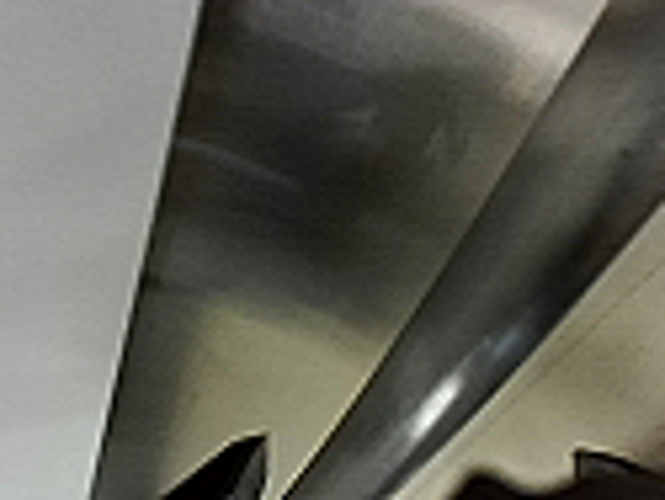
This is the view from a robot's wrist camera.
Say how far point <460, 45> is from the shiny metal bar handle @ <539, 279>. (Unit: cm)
approx 6.7 cm
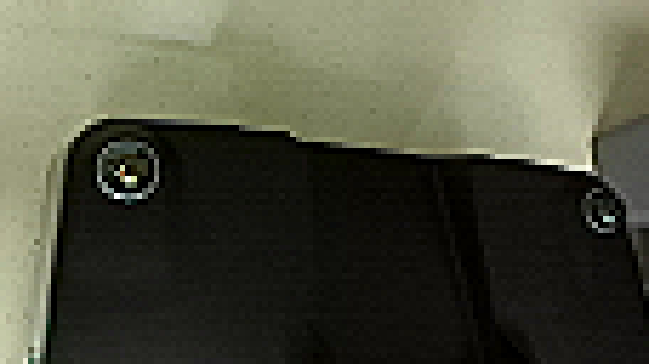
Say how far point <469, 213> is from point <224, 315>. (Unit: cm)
approx 29.2 cm
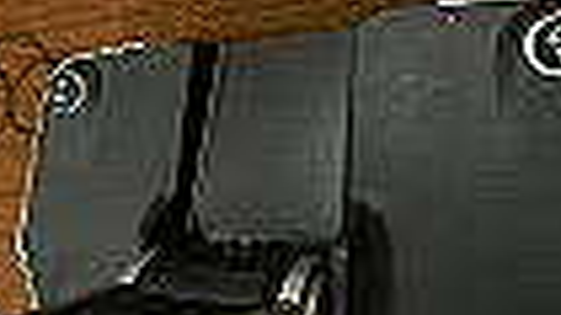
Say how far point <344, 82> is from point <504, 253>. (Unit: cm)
approx 23.0 cm
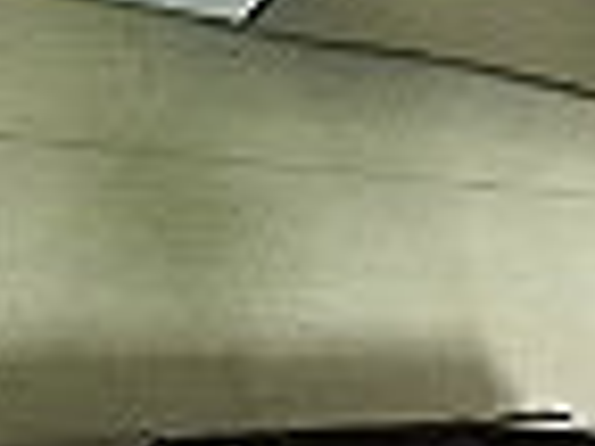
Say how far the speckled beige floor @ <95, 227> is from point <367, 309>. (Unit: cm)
approx 29.0 cm
